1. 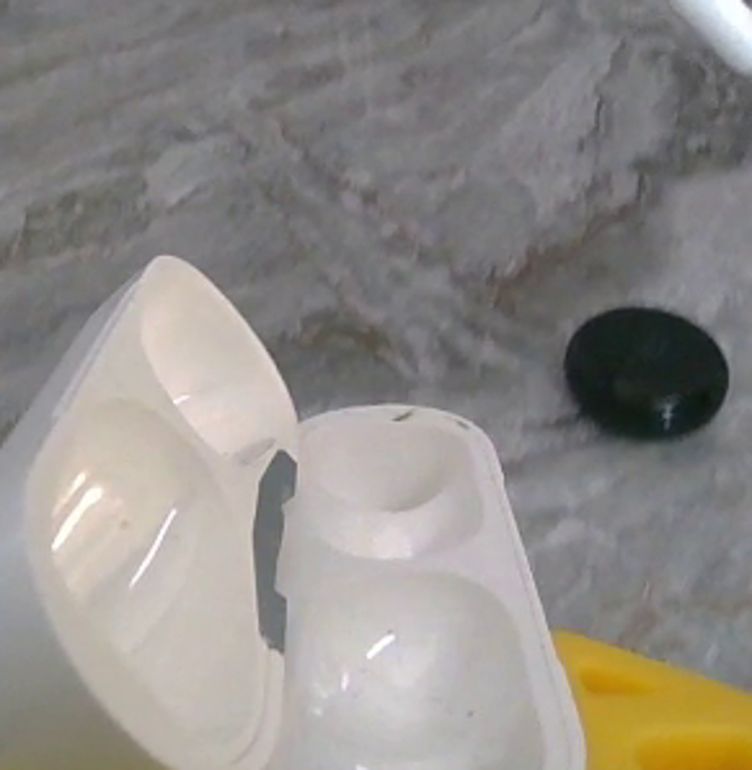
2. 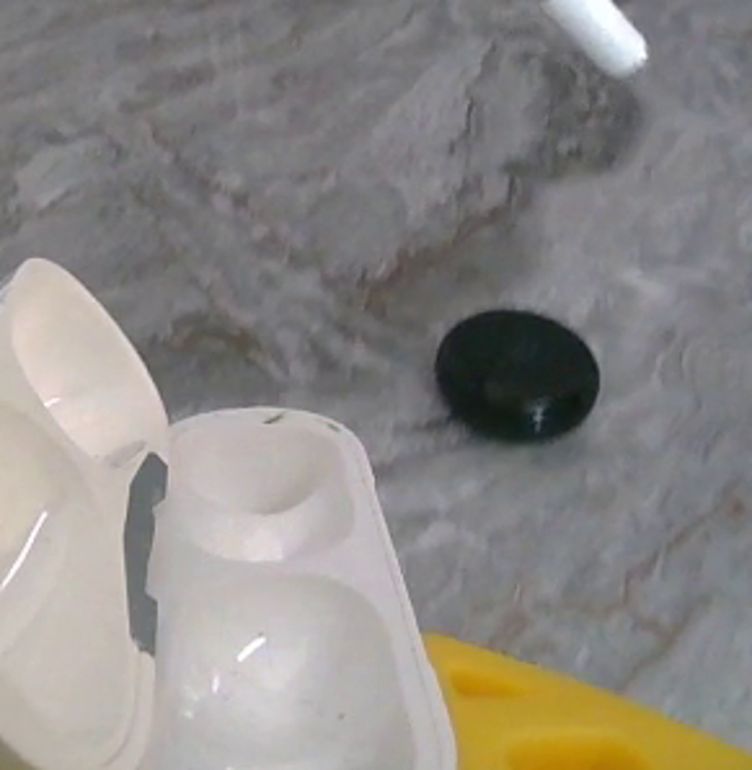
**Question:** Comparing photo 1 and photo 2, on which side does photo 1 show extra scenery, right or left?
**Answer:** left

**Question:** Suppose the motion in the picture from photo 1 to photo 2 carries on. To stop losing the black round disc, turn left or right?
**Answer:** left

